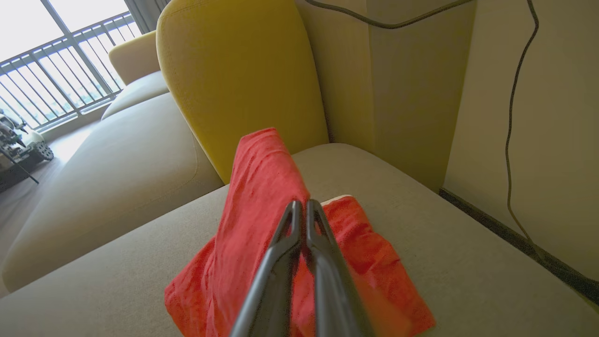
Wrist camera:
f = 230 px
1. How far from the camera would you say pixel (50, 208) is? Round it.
61 cm
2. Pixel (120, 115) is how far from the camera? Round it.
120 cm
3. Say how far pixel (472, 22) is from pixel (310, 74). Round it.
30 cm
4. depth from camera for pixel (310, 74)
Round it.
49 cm
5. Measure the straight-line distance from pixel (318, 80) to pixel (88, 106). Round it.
390 cm
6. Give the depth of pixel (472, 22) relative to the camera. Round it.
38 cm
